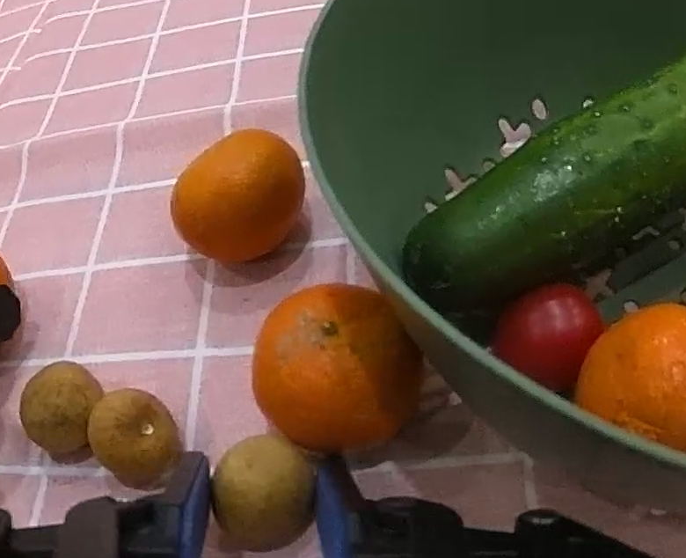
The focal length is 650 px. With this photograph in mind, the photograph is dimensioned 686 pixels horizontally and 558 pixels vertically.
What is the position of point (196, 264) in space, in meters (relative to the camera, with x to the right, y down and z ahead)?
(-0.049, -0.005, 0.219)

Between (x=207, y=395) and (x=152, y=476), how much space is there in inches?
1.23

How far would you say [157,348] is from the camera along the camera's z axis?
20.1cm

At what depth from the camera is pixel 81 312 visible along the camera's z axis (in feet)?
0.702

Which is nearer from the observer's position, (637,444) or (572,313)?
(637,444)

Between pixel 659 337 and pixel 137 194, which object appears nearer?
pixel 659 337

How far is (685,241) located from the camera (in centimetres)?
19.6

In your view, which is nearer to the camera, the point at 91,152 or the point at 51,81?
the point at 91,152

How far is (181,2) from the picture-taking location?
0.333 meters

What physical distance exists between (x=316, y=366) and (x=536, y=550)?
7.6 cm

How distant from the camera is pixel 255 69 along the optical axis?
28.1 centimetres

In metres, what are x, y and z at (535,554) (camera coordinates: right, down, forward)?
(0.027, 0.037, 0.081)

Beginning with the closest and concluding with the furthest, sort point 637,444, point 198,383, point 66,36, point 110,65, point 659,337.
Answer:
point 637,444, point 659,337, point 198,383, point 110,65, point 66,36

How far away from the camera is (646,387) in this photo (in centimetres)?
13.2

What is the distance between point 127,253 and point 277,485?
0.120 meters

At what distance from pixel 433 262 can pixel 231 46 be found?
182 mm

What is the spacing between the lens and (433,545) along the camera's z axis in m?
0.083

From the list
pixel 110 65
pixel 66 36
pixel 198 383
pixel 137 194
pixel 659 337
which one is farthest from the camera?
pixel 66 36

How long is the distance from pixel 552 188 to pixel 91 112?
0.705 ft

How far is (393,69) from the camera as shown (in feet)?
0.596

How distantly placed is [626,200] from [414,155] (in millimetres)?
66

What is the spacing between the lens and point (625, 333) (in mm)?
143

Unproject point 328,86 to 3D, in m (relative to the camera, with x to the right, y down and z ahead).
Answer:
(-0.003, -0.045, 0.149)
